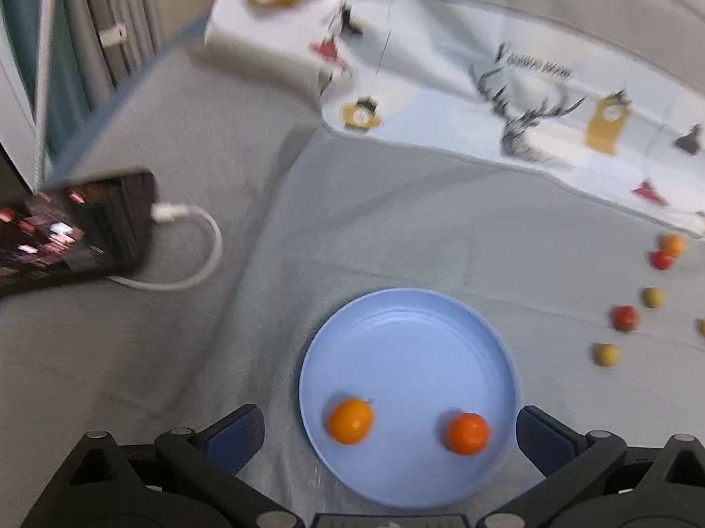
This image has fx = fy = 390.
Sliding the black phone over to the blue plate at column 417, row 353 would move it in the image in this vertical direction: down.
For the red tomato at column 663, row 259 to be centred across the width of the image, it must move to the left.
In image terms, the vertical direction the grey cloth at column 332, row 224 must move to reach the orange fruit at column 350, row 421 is down.
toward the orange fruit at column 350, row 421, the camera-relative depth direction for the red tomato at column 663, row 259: closer
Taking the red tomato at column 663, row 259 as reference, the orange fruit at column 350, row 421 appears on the left side in the photo.
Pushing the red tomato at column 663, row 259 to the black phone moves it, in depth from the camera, closer
